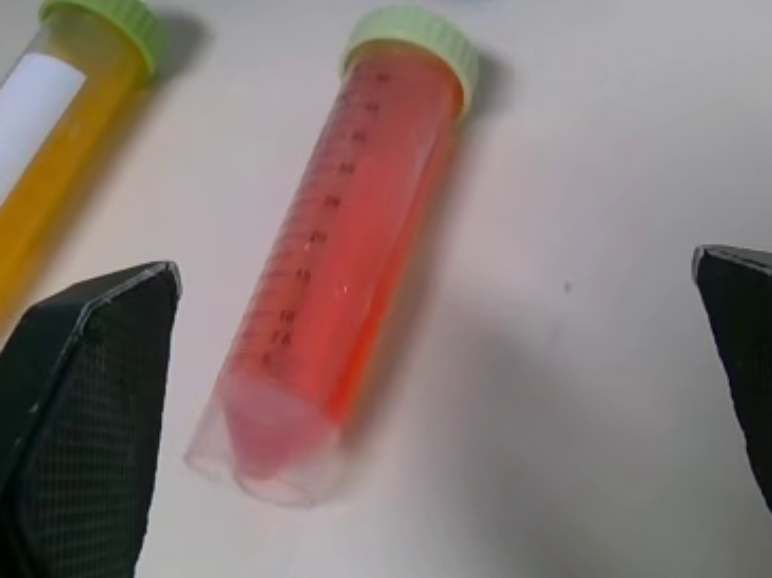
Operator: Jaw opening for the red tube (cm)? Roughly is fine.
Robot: 3 cm.
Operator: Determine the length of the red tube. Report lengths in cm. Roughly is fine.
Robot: 12 cm.
